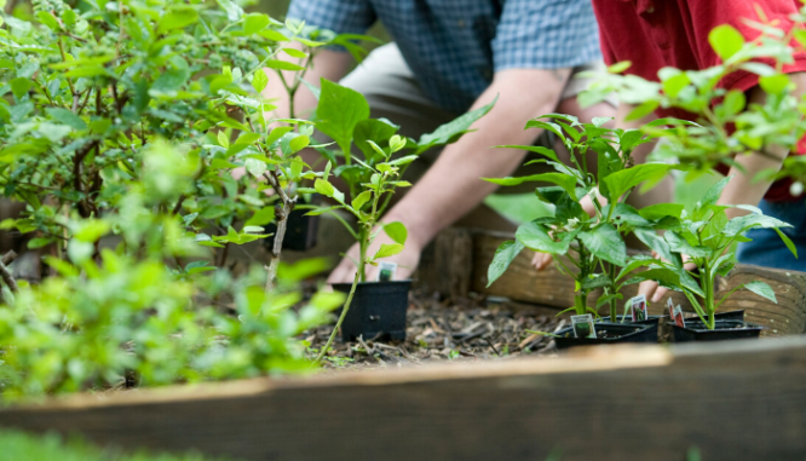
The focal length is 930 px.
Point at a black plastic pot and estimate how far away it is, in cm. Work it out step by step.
Pixel: (610, 327)
Endpoints: (554, 339), (656, 330)
Apparent size = √((656 − 554)² + (339 − 330)²) = 102 px
Actual size ≈ 11.0 cm
Distance from the camera = focal length × actual size ÷ apparent size = 930 × 11.0 ÷ 102 = 100.3 cm
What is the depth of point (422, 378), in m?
0.726
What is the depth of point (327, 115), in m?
1.111
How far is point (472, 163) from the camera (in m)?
1.438
